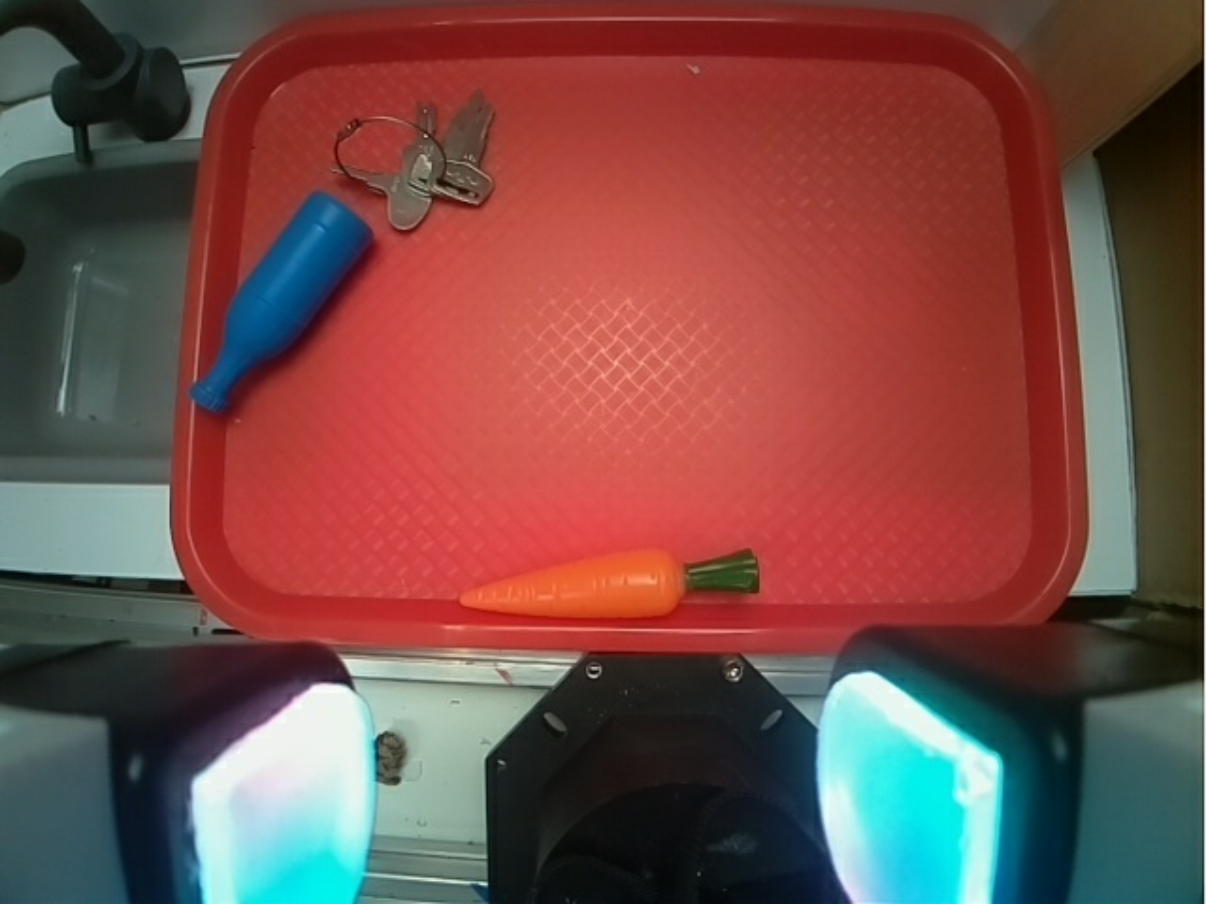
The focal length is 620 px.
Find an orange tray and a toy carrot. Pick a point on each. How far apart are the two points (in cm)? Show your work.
Orange tray: pixel (754, 285), depth ≈ 30.9 cm
Toy carrot: pixel (603, 582), depth ≈ 27.8 cm
Offset across the image ≈ 16.2 cm
Depth offset = 30.9 - 27.8 = 3.1 cm
Total distance = sqrt(offset across the image^2 + depth offset^2) = sqrt(16.2^2 + 3.1^2) = 16.5 cm
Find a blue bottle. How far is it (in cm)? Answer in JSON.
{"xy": [279, 321], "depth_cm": 29.1}
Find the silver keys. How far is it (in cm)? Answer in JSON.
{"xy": [428, 166], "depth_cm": 31.5}
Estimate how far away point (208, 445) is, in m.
0.302
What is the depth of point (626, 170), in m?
0.315
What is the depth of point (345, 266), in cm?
30.2
